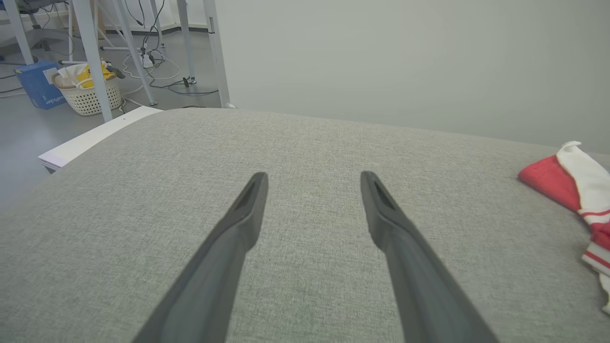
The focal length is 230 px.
- What is the depth value of the spot at pixel 381,51?
- About 19.5 inches
- How far back from the lens is the white laundry basket at 86,92?
- About 40.4 inches
- In terms of distance to the camera, which is greater: the spot at pixel 83,302 or the spot at pixel 92,124?
- The spot at pixel 92,124
- How far from the camera would you say the spot at pixel 408,17 is?
- About 17.7 inches
- What's the camera's distance to the spot at pixel 249,25?
- About 20.4 inches
